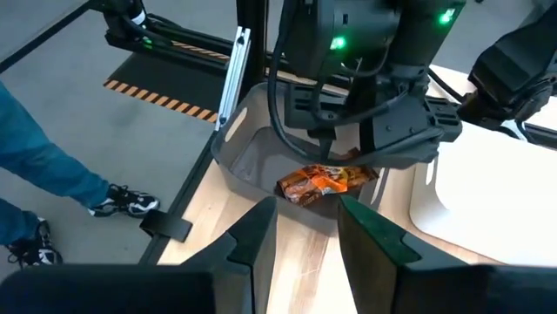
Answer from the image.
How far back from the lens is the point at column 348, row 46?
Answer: Its depth is about 186 mm.
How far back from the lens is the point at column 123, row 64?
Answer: Its depth is about 1645 mm.
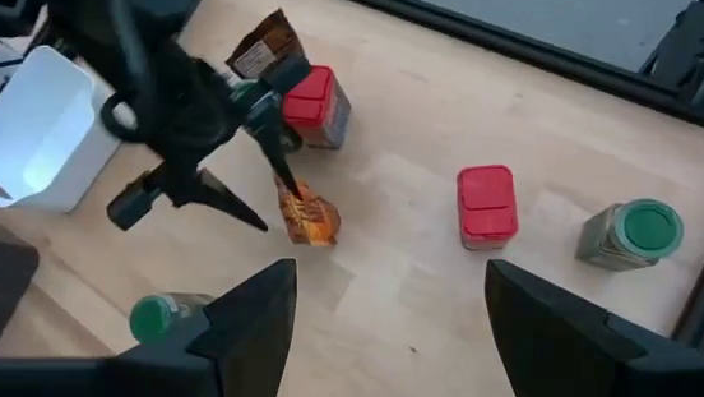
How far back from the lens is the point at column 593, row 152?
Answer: Its depth is about 423 mm.
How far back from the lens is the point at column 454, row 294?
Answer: Its depth is about 424 mm.
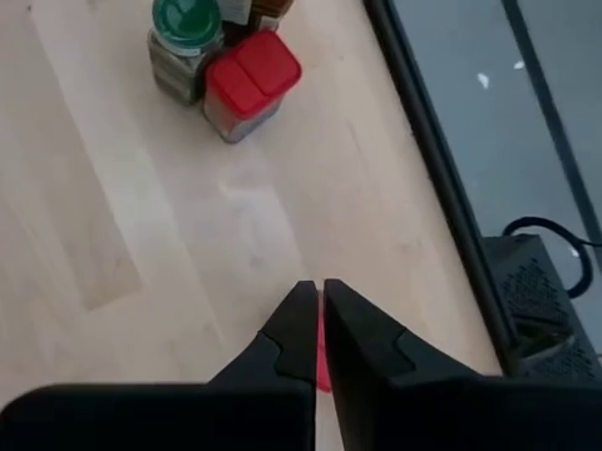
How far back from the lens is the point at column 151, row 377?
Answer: Its depth is about 338 mm.
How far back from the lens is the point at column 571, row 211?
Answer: Its depth is about 1612 mm.
